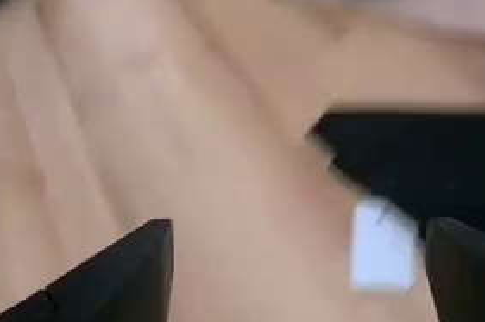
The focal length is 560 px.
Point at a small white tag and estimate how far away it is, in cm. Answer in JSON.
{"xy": [385, 229], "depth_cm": 33.4}
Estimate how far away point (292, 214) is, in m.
0.364
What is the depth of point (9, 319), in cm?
6.6
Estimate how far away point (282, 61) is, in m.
0.430
